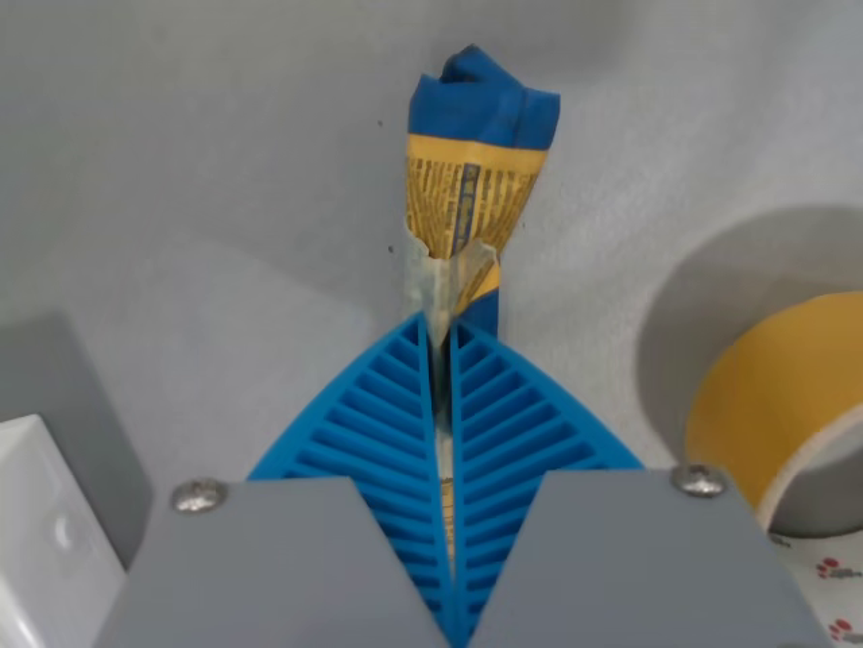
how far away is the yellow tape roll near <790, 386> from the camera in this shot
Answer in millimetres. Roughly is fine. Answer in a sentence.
It's about 206 millimetres away.

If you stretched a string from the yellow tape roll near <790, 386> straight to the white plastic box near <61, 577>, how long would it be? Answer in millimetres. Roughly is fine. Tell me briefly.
Just about 194 millimetres.

